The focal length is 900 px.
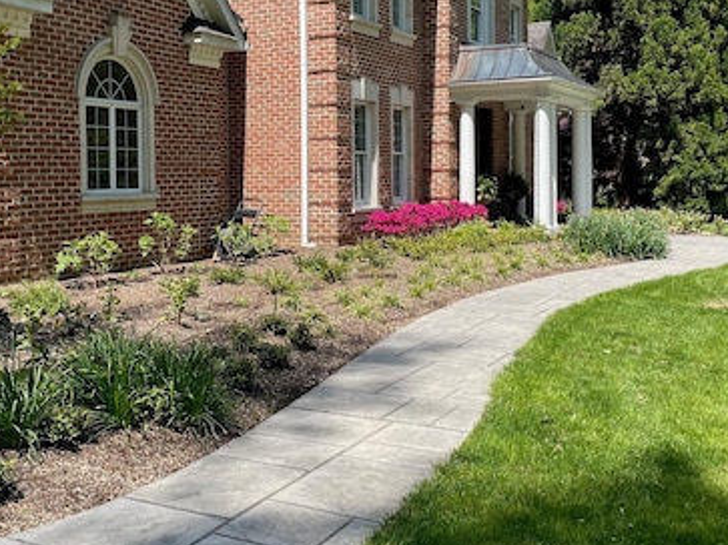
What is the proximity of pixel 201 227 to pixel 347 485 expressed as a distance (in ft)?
32.2

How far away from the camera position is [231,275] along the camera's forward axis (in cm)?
1122

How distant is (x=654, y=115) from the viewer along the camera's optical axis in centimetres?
2639

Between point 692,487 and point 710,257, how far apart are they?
12024mm

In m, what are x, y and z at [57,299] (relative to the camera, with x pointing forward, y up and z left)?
(8.14, -0.25, 2.84)

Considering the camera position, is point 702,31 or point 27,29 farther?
point 702,31

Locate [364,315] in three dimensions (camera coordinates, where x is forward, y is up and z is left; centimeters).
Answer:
(964, -45, 1)

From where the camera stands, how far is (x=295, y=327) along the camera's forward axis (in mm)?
8541

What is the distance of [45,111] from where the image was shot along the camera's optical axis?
426 inches

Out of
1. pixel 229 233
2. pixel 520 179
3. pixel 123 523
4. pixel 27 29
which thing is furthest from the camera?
pixel 520 179

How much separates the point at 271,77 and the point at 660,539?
1298 centimetres

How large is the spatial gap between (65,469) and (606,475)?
9.84ft

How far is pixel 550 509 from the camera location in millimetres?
4622

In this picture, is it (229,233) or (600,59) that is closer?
(229,233)

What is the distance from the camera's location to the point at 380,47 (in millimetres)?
17464

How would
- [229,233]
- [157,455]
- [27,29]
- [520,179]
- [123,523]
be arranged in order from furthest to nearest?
[520,179]
[229,233]
[27,29]
[157,455]
[123,523]

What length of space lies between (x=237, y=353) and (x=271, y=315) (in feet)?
4.27

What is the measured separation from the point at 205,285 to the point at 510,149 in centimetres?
1544

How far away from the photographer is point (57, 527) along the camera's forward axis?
4387 millimetres

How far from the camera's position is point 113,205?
1211 centimetres

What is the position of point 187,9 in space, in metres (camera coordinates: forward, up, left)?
(13.43, 4.06, 2.71)

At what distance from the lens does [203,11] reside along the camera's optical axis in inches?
544

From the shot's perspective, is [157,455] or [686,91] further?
[686,91]
